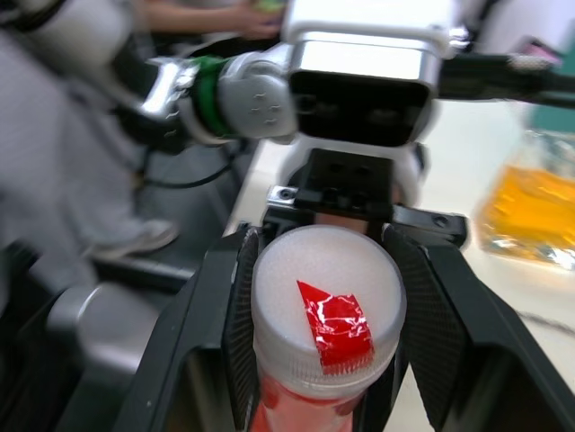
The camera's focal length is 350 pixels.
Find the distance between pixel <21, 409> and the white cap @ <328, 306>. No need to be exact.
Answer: roughly 377mm
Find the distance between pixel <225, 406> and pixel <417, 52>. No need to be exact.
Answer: roughly 92mm
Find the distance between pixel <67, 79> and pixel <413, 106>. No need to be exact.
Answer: roughly 245mm
